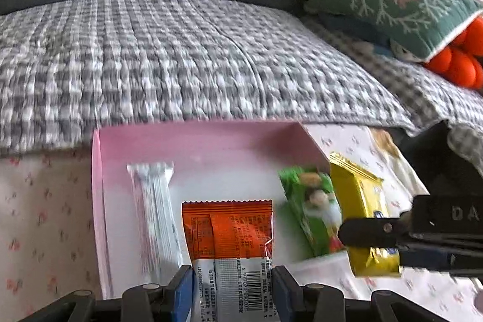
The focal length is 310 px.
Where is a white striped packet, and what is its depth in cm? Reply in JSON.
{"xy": [155, 217], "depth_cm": 26.1}
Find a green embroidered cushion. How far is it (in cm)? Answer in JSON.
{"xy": [399, 7], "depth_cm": 55.6}
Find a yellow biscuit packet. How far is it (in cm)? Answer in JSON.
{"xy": [362, 209], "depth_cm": 19.4}
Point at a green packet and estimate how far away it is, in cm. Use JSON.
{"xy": [313, 209], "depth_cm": 29.3}
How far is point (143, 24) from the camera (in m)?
0.471
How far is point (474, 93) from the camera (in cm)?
70.8
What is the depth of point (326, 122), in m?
0.446
